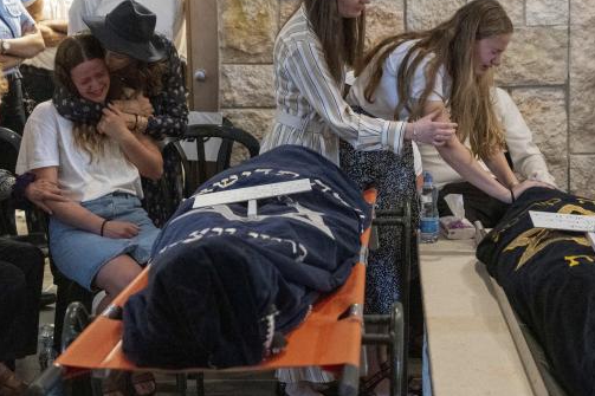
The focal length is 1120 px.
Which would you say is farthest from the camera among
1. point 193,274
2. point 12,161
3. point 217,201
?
point 12,161

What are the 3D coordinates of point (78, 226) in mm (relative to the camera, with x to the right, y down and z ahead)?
(-657, 84, 3445)

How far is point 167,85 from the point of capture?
12.2ft

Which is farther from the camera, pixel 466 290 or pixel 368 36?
pixel 368 36

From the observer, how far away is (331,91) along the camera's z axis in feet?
10.5

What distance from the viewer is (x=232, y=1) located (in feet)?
14.9

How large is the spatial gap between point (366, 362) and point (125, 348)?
1.45 meters

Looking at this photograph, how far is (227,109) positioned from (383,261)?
1335 millimetres

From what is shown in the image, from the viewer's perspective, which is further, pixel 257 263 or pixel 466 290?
pixel 466 290

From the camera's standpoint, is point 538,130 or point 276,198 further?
point 538,130

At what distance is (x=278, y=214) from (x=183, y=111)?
1272 millimetres

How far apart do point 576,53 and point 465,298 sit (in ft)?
6.18

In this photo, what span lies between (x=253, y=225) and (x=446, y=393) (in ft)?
1.79

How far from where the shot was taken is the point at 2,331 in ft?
11.1

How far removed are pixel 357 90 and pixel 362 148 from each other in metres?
0.45

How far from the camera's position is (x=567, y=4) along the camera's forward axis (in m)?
4.46

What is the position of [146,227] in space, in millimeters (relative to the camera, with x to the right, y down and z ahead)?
(-470, 91, 3552)

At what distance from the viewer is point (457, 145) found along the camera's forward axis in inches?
134

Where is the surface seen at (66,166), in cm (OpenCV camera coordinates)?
(-71, -10, 351)

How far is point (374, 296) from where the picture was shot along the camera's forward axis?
3545 mm

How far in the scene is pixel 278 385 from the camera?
356 cm

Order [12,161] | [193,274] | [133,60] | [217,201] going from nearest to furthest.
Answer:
[193,274], [217,201], [133,60], [12,161]

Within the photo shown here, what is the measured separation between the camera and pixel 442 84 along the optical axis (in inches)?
140
